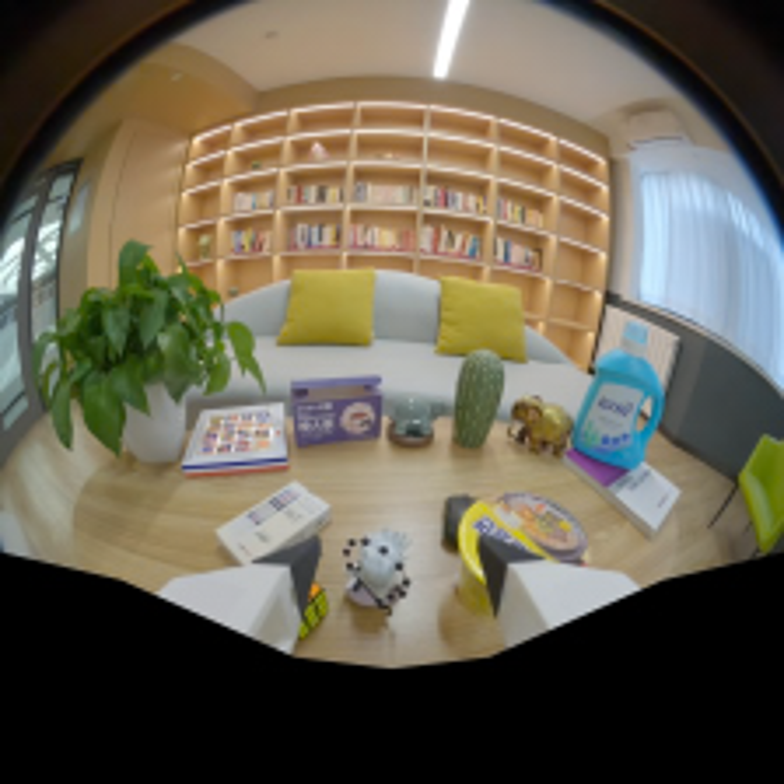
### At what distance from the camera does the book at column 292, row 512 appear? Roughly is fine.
36 centimetres

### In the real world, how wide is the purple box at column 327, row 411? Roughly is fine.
15 centimetres

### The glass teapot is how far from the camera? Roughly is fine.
55 centimetres

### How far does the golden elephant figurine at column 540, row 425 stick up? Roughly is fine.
10 centimetres

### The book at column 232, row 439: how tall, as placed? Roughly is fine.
3 centimetres

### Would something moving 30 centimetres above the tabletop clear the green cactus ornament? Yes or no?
yes

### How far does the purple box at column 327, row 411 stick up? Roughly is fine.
11 centimetres

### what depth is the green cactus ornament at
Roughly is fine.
50 centimetres

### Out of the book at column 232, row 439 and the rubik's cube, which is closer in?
the rubik's cube

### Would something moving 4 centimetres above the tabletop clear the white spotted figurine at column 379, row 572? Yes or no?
no

